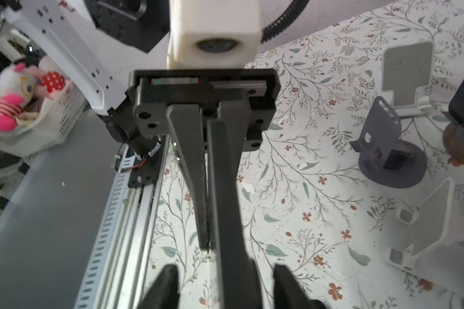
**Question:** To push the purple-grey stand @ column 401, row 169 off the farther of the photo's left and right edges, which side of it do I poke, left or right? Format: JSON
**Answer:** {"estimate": "right"}

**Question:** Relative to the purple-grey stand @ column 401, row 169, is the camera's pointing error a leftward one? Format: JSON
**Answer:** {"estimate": "yes"}

